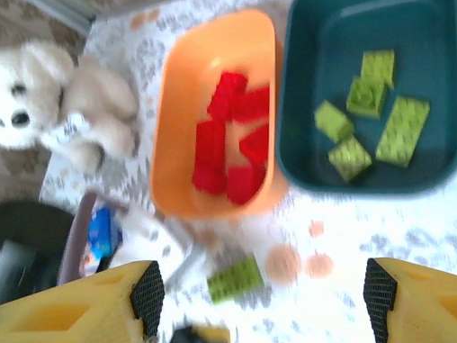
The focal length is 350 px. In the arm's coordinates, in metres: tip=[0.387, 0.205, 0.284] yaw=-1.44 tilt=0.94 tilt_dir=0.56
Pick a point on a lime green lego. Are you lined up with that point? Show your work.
Lime green lego: at (407, 117)
Going straight down, the gripper lands at: (411, 280)
Offset right in the picture ≈ 0.023 m
Offset up in the picture ≈ 0.147 m
Picture right, in the arm's axes = (cos(yaw), sin(yaw)) = (cos(-1.44), sin(-1.44)) = (0.130, -0.991)
Picture up, in the arm's axes = (-sin(yaw), cos(yaw)) = (0.991, 0.130)
Move = offset right · picture right + offset up · picture up = 0.023 · (0.130, -0.991) + 0.147 · (0.991, 0.130) = (0.149, -0.004) m
Target = tip + move = (0.387, 0.205) + (0.149, -0.004) = (0.536, 0.201) m
Length of the move = √(0.149² + (-0.004)²) = 0.149 m
Lined up (within 0.02 m)? 0.149 ≥ 0.02, so no
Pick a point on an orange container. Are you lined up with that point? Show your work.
Orange container: at (237, 42)
Going straight down, the gripper lands at: (411, 280)
Offset right in the picture ≈ -0.162 m
Offset up in the picture ≈ 0.298 m
Picture right, in the arm's axes = (cos(yaw), sin(yaw)) = (cos(-1.44), sin(-1.44)) = (0.130, -0.991)
Picture up, in the arm's axes = (-sin(yaw), cos(yaw)) = (0.991, 0.130)
Move = offset right · picture right + offset up · picture up = -0.162 · (0.130, -0.991) + 0.298 · (0.991, 0.130) = (0.274, 0.199) m
Target = tip + move = (0.387, 0.205) + (0.274, 0.199) = (0.661, 0.404) m
Length of the move = √(0.274² + 0.199²) = 0.339 m
Lined up (within 0.02 m)? 0.339 ≥ 0.02, so no
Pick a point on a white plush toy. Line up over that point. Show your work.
White plush toy: at (32, 97)
Going straight down, the gripper lands at: (411, 280)
Offset right in the picture ≈ -0.374 m
Offset up in the picture ≈ 0.215 m
Picture right, in the arm's axes = (cos(yaw), sin(yaw)) = (cos(-1.44), sin(-1.44)) = (0.130, -0.991)
Picture up, in the arm's axes = (-sin(yaw), cos(yaw)) = (0.991, 0.130)
Move = offset right · picture right + offset up · picture up = -0.374 · (0.130, -0.991) + 0.215 · (0.991, 0.130) = (0.164, 0.399) m
Target = tip + move = (0.387, 0.205) + (0.164, 0.399) = (0.551, 0.604) m
Length of the move = √(0.164² + 0.399²) = 0.431 m
Already lined up (within 0.02 m)? 0.431 ≥ 0.02, so no
